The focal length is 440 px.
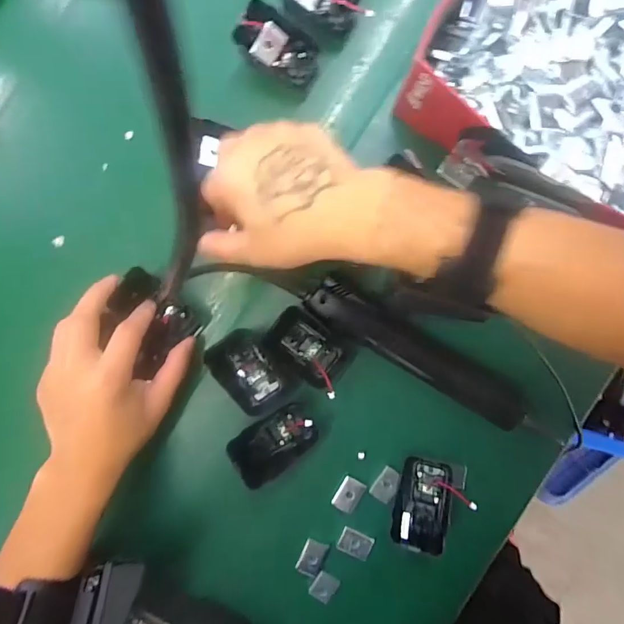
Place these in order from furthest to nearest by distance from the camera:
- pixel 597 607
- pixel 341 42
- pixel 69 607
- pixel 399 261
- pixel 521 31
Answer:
1. pixel 597 607
2. pixel 341 42
3. pixel 521 31
4. pixel 69 607
5. pixel 399 261

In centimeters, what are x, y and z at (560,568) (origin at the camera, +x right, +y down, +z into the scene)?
(57.1, 58.9, 102.7)

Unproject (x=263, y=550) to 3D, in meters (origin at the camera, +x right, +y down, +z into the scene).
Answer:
(-0.043, 0.213, 0.405)

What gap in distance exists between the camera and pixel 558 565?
1.03 metres

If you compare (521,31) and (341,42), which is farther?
(341,42)

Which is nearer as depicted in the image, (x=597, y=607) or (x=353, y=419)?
(x=353, y=419)

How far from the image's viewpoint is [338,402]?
382 mm

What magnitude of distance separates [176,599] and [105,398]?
0.611 ft

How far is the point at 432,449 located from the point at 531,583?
0.26m

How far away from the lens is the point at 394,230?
0.24m

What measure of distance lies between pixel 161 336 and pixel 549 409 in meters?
0.33

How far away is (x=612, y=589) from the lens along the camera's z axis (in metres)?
0.93

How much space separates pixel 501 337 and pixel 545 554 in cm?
97.8

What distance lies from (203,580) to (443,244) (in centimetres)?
34.3

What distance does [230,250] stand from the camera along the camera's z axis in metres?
0.30

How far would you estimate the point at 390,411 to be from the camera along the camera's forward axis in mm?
386

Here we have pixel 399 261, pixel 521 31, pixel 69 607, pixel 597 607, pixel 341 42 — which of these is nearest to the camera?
pixel 399 261

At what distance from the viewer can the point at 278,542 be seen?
41.0 centimetres

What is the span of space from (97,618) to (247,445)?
0.15 m

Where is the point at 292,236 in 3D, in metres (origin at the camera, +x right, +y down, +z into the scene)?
(-0.012, -0.045, 0.262)

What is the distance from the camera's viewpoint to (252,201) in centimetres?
26.5

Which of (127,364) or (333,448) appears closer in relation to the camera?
(127,364)

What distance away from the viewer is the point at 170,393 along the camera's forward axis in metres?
0.36
